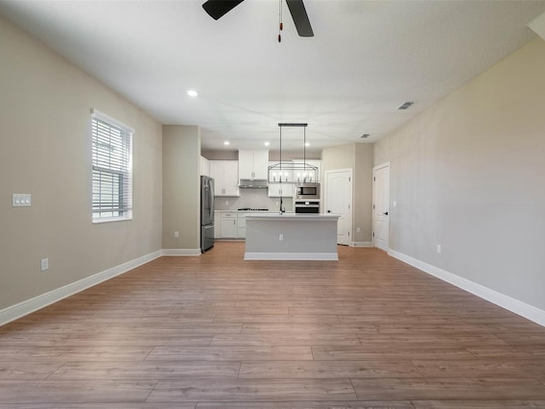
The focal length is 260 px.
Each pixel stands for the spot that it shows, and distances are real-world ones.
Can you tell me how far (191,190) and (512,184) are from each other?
522cm

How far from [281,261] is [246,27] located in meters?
3.82

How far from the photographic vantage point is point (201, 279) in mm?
3858

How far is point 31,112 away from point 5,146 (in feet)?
1.53

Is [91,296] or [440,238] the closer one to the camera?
[91,296]

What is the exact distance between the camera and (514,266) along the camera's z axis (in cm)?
256

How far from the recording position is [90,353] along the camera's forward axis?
198cm

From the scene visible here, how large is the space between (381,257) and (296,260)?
1821 millimetres

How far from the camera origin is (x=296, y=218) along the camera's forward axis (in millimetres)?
5079

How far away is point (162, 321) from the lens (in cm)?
251

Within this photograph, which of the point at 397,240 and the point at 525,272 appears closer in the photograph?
the point at 525,272

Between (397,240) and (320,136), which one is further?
(320,136)

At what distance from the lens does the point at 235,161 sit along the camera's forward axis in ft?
25.4

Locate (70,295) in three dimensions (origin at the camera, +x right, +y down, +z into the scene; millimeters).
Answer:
(-2400, 1082, 3207)

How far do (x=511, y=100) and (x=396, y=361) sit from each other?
9.57ft

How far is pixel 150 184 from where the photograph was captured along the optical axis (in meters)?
5.10

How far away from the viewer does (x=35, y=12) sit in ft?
7.80

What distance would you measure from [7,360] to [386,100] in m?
4.99

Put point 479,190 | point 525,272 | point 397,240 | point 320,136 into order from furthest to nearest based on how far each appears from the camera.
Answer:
point 320,136, point 397,240, point 479,190, point 525,272

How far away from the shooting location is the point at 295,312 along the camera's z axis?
2.65 meters

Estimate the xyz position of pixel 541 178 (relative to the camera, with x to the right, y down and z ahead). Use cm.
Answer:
(255, -25, 230)

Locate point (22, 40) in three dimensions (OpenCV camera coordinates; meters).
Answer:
(-2.43, -1.60, 2.65)

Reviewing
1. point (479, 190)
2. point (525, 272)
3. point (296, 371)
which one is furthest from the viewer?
point (479, 190)
